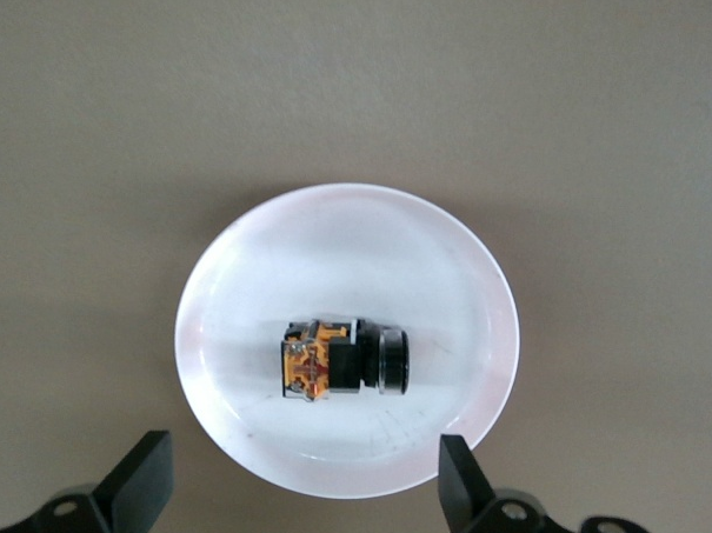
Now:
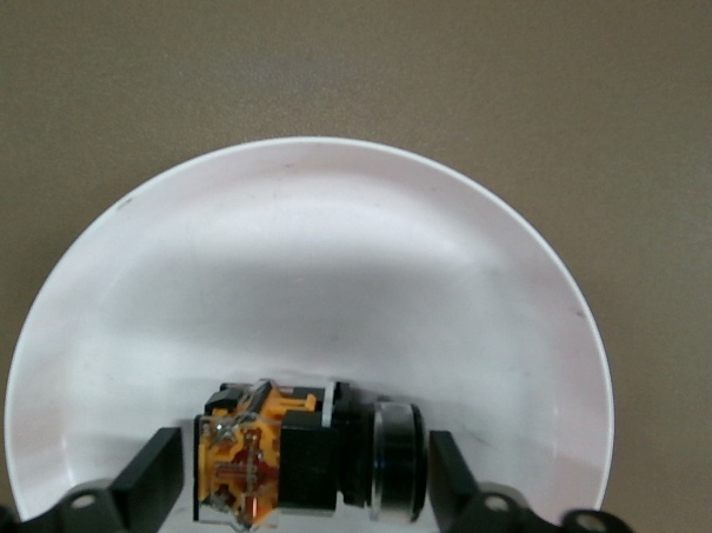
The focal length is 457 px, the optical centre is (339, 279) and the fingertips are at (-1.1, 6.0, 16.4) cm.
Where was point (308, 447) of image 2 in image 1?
[344, 356]
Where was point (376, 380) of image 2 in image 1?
[381, 316]
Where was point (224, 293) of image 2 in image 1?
[288, 270]
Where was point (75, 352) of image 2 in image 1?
[204, 308]
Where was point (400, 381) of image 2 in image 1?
[396, 317]
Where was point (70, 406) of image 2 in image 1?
[202, 339]
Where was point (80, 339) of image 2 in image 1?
[206, 301]
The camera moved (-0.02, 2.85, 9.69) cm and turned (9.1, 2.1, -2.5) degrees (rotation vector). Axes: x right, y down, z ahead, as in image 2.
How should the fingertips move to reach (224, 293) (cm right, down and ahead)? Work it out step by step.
In image 1: (288, 270)
Lens distortion: small
Corrected for the turn = (288, 270) rotated by (-9.1, -2.1, 2.5) degrees = (269, 340)
Disparity in y = 340 - 293 = 47 px
Pixels from centre = 340 - 279 = 61 px
Depth = (focal length · move down - pixels from centre · move ahead) / disparity = (457 · 2.85 - 61 · 9.69) / 47 = (1302.45 - 591.09) / 47 = 711.36 / 47 = 15.1 cm
Right of the camera = (x - centre x) · depth / focal length = (224 - 339) · 15.1 / 457 = -3.8 cm
Down from the camera = (y - centre y) · depth / focal length = (293 - 279) · 15.1 / 457 = 0.5 cm
Offset = (right, down, depth) - fingertips = (-3.8, 0.5, 15.1) - (-1.1, 6.0, 16.4) = (-2.7, -5.5, -1.3) cm
Between the fingers? no
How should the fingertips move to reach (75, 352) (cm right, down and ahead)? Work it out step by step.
In image 1: (204, 308)
Lens distortion: small
Corrected for the turn = (204, 308) rotated by (-9.1, -2.1, 2.5) degrees = (180, 376)
Disparity in x = 180 - 75 = 105 px
Pixels from centre = 180 - 339 = -159 px
Depth = (focal length · move right - pixels from centre · move ahead) / disparity = (457 · (-0.02) - (-159) · 9.69) / 105 = (-9.14 - (-1540.71)) / 105 = 1531.57 / 105 = 14.6 cm
Right of the camera = (x - centre x) · depth / focal length = (75 - 339) · 14.6 / 457 = -8.4 cm
Down from the camera = (y - centre y) · depth / focal length = (352 - 279) · 14.6 / 457 = 2.3 cm
Offset = (right, down, depth) - fingertips = (-8.4, 2.3, 14.6) - (-1.1, 6.0, 16.4) = (-7.3, -3.7, -1.8) cm
Between the fingers? no
